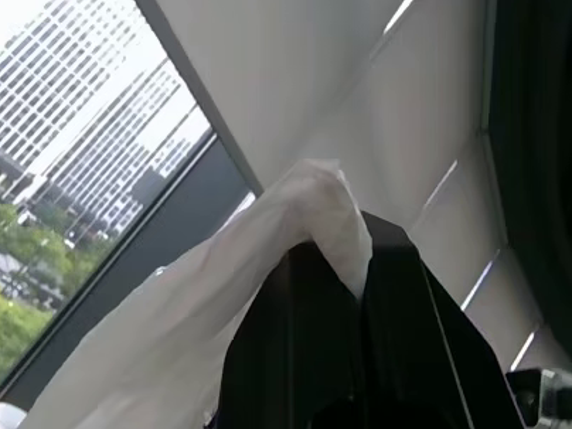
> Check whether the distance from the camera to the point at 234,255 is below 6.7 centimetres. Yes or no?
no
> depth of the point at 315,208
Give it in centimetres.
8.3 centimetres
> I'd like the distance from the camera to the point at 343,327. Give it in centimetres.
6.8 centimetres
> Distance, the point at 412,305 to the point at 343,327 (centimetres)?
0.9 centimetres
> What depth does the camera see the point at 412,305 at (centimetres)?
6.9 centimetres
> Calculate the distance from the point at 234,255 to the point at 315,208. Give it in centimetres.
1.6 centimetres
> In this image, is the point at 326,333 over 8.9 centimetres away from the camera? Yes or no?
no
